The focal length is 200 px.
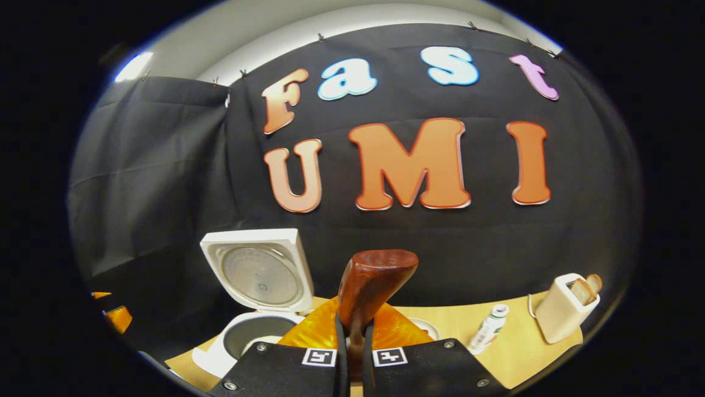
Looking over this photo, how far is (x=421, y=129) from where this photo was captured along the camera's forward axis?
534mm

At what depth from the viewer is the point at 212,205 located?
2.878ft

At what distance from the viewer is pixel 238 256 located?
0.331 meters

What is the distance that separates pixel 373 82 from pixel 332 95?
0.516 ft

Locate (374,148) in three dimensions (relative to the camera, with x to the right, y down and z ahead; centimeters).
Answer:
(7.1, -18.0, 59.8)

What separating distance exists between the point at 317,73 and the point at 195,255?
3.780 ft

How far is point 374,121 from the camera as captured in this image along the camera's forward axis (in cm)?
58.5

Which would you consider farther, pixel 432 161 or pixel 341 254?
pixel 341 254

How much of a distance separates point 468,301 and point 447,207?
41.1 cm

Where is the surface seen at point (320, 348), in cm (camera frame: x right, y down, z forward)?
(-1.6, 8.2, 6.6)

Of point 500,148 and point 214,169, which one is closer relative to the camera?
point 500,148

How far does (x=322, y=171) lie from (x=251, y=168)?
40.2cm

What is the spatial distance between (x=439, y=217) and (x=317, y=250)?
475mm

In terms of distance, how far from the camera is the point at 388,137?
57.6 centimetres

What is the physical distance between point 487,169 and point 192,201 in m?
1.249

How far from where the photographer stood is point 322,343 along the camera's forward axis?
0.234ft

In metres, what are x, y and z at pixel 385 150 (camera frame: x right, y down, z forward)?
(0.104, -0.171, 0.586)

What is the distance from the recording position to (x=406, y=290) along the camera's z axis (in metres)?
0.611

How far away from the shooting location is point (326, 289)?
75.0 cm

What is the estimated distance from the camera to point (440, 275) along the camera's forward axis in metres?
0.558

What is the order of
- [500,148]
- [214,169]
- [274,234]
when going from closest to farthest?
1. [274,234]
2. [500,148]
3. [214,169]

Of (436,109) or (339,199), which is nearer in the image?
(436,109)

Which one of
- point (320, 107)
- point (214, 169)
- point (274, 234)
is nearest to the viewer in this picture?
point (274, 234)
